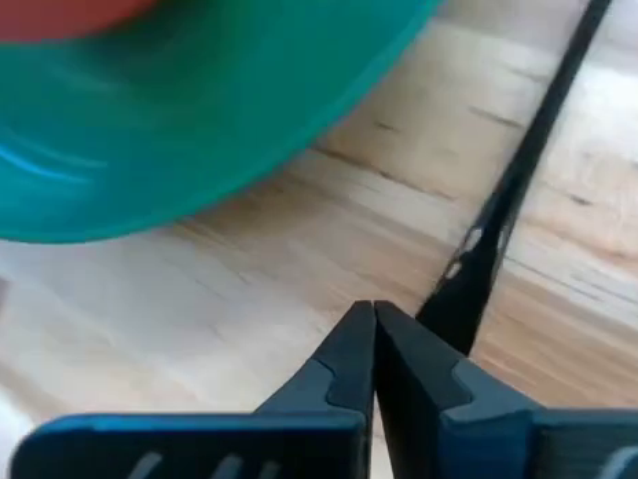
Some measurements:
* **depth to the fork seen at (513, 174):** 12.4 centimetres
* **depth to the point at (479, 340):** 13.0 centimetres
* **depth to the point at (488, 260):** 12.6 centimetres
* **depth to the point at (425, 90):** 13.6 centimetres
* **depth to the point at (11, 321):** 18.3 centimetres
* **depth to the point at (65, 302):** 17.6 centimetres
